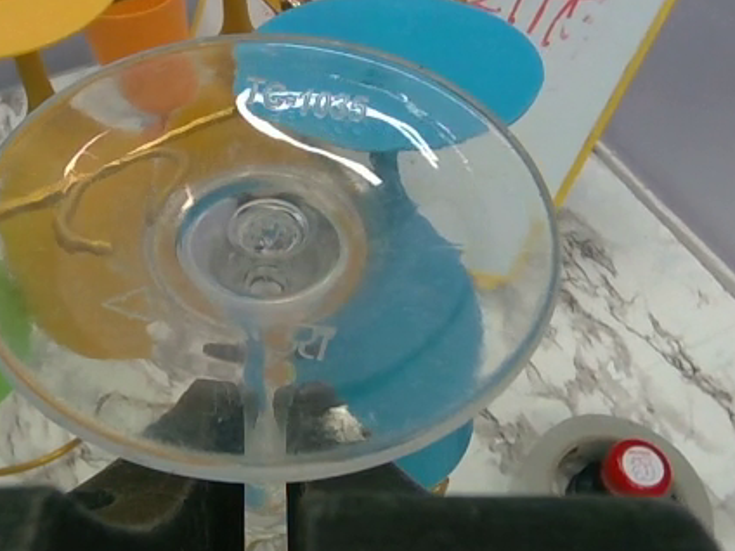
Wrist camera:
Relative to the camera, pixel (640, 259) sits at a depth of 58 centimeters.
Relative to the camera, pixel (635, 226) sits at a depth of 60 centimeters.
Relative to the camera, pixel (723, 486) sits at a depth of 48 centimeters.
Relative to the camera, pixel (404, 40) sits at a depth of 18 centimeters.
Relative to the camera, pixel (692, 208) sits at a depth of 60 centimeters.
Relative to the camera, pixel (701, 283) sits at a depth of 57 centimeters.
